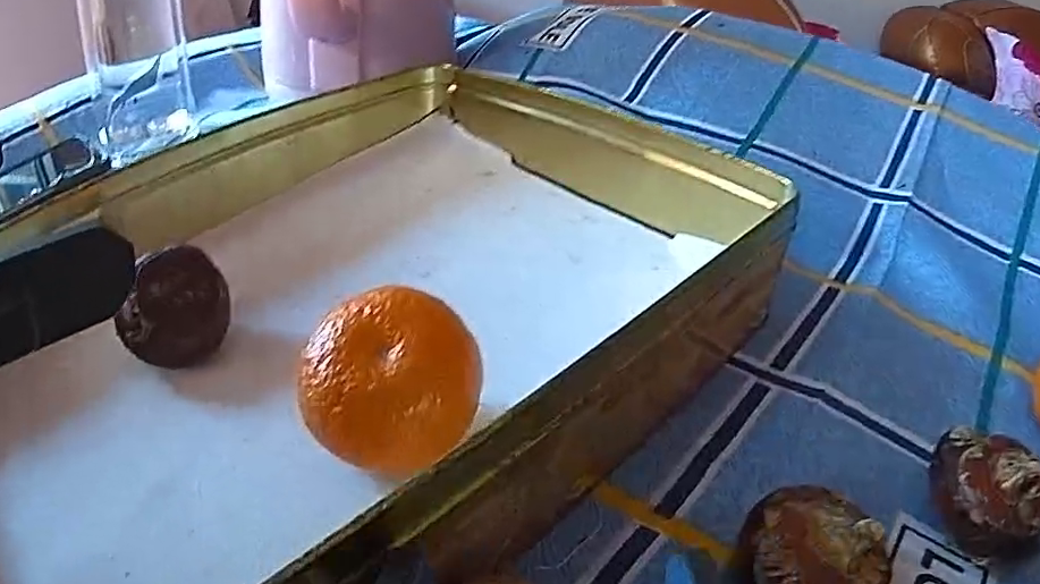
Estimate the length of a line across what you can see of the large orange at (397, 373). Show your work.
True span ≈ 4.6 cm
Endpoints: (333, 454), (451, 307)
Apparent span = √((451 - 333)² + (454 - 307)²) = 189 px
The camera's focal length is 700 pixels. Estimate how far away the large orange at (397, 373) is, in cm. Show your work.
Depth = focal length · true span / apparent span = 700 · 4.6 / 189 = 17.0 cm
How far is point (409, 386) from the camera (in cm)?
16.0
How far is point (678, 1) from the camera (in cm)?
111.9
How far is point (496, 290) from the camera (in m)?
0.246
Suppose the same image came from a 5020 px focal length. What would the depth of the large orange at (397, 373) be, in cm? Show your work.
Depth = focal length · true span / apparent span = 5020 · 4.6 / 189 = 122.2 cm
